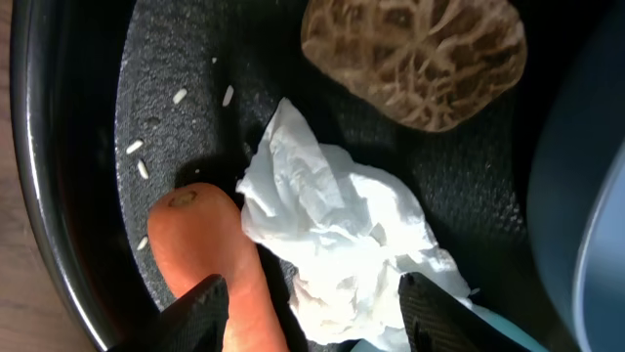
Query: what's the gap in depth from pixel (x=191, y=262) to pixel (x=416, y=210)
Report lengths in centimetres. A rough figure will do. Just the number.
Result: 2
Query: Where along the depth axis is pixel (x=490, y=67), counting from the camera? Report lengths in centimetres. A rough figure will do. Just the number.
Result: 9
Query: How far off is pixel (x=562, y=303) from whoever took this picture? Report lengths in centimetres. A rough figure will do. Just the number.
Result: 9
Query: What is the depth value of pixel (x=301, y=242)? Report lengths in centimetres. A rough figure will do. Just the number.
Result: 10
